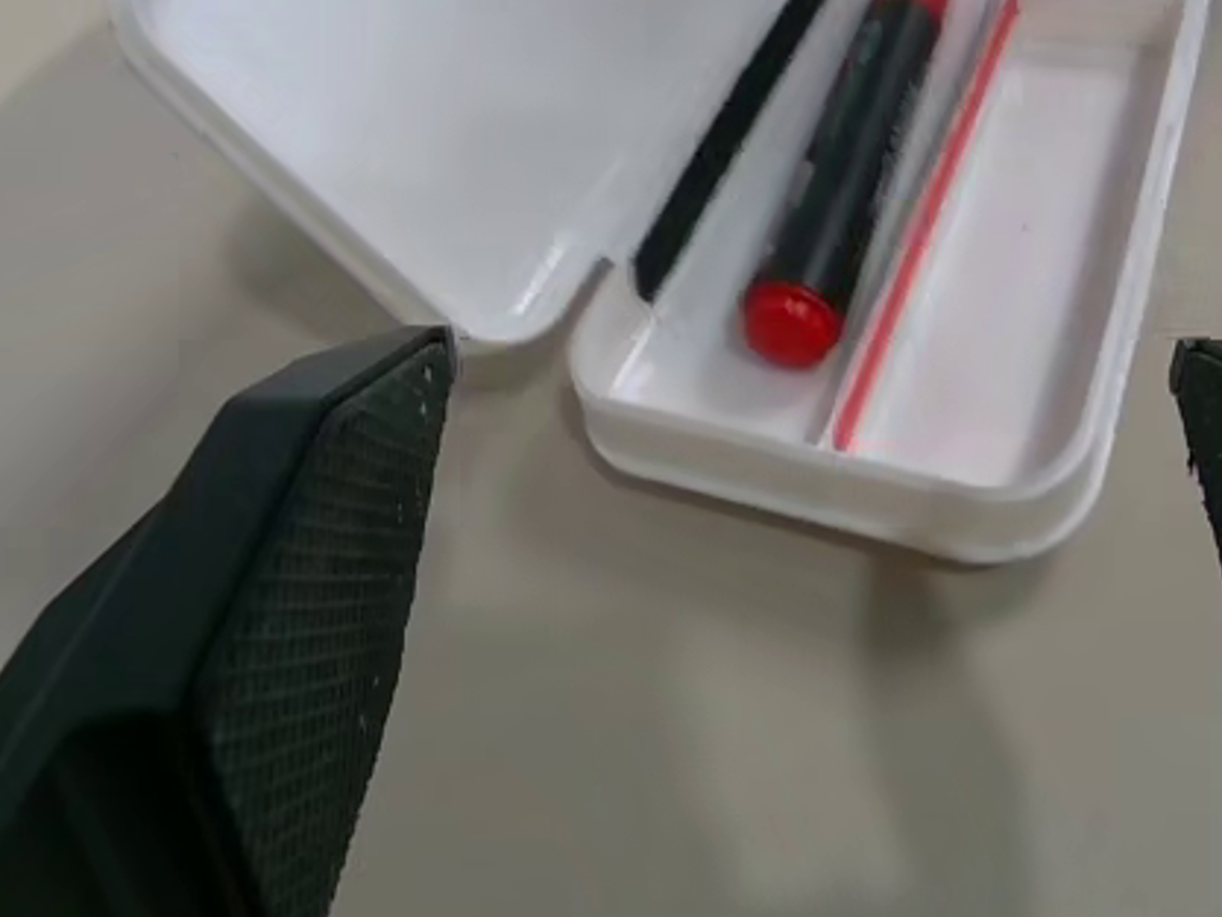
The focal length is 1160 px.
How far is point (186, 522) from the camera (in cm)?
6.6
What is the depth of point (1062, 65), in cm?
24.5
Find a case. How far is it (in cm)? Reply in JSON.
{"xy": [511, 7], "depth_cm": 21.0}
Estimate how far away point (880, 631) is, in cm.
17.6
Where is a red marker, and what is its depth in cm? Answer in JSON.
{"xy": [804, 291], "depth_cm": 19.8}
